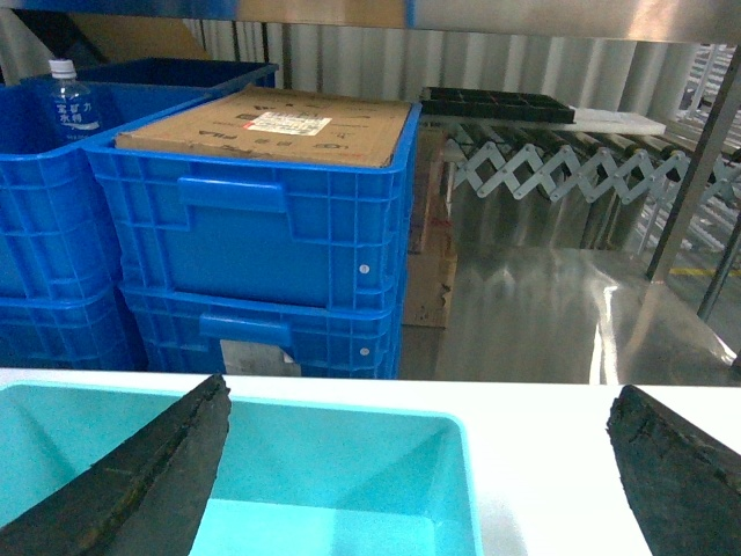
the blue box at pixel <330, 452> lateral side - left
TCP to the blue box at pixel <330, 452> along tool axis - 5.9 inches
Aim at the blue box at pixel <330, 452> image vertical direction - down
